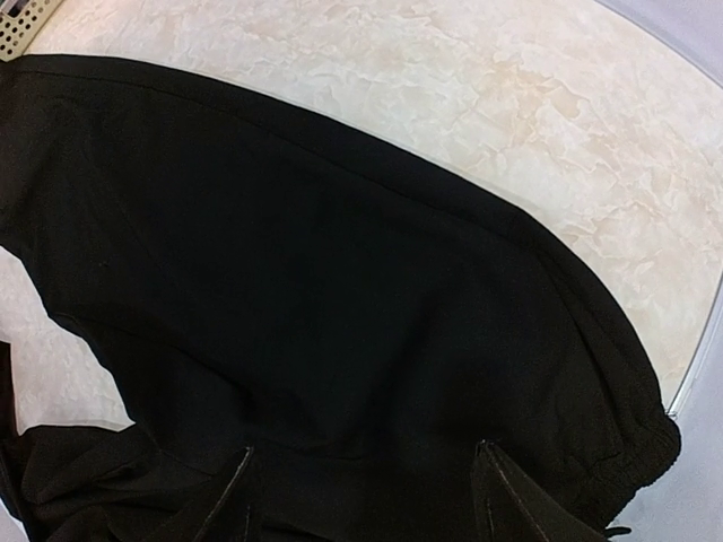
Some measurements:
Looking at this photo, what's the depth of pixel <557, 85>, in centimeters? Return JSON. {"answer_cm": 24.7}
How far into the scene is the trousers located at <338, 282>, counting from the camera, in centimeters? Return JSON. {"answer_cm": 24.8}
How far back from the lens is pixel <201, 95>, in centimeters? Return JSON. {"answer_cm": 27.7}
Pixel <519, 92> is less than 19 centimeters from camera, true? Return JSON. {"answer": false}
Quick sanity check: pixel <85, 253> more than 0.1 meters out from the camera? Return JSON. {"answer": true}
